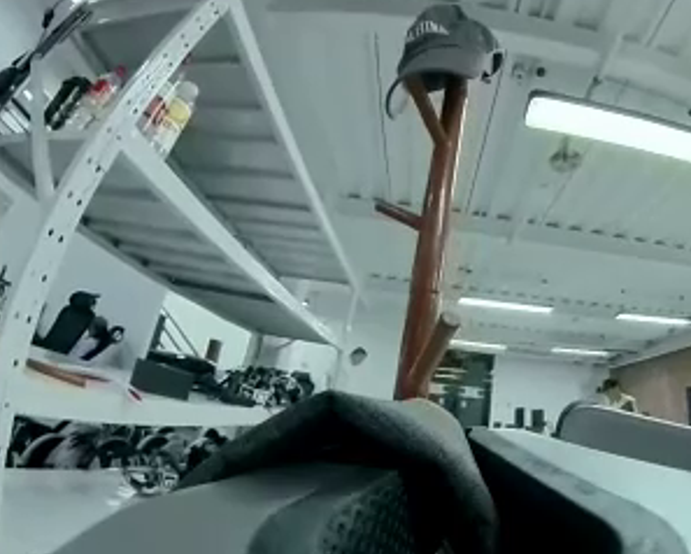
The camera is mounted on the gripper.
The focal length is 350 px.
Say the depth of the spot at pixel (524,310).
4.06 m

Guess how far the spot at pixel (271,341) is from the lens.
2.45 m

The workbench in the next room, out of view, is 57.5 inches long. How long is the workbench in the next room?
57.5 inches

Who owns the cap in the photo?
The photo can't show who owns the cap.

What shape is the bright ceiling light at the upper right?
It is a long, narrow rectangle.

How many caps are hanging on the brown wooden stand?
There is one cap hanging on the stand.

